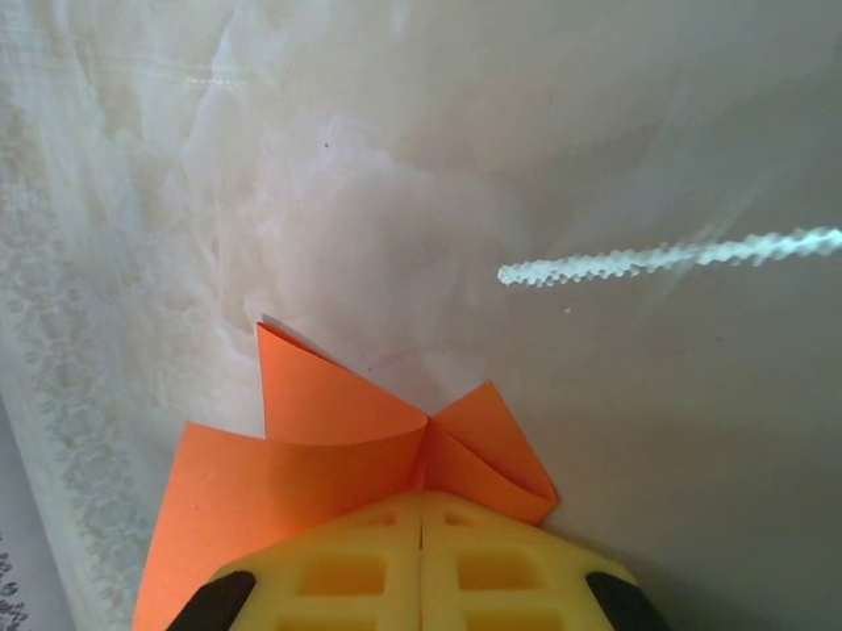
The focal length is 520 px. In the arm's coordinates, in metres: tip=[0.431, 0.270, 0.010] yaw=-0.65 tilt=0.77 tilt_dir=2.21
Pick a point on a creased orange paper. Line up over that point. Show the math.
Creased orange paper: pixel (340, 414)
Spot straight below the gripper: (426, 515)
Gap right in the image ≈ -0.021 m
Gap up in the image ≈ 0.014 m
Image right, in the arm's axes = (cos(yaw), sin(yaw)) = (cos(-0.65), sin(-0.65)) = (0.796, -0.605)
Image up, in the arm's axes = (-sin(yaw), cos(yaw)) = (0.605, 0.796)
Move = gap right × image right + gap up × image up = -0.021 × (0.796, -0.605) + 0.014 × (0.605, 0.796) = (-0.008, 0.024) m
New position = tip + move = (0.431, 0.270) + (-0.008, 0.024) = (0.423, 0.294) m
Length of the move = √((-0.008)² + 0.024²) = 0.025 m
Lined up to begin with (within 0.02 m)? 0.025 ≥ 0.02, so no
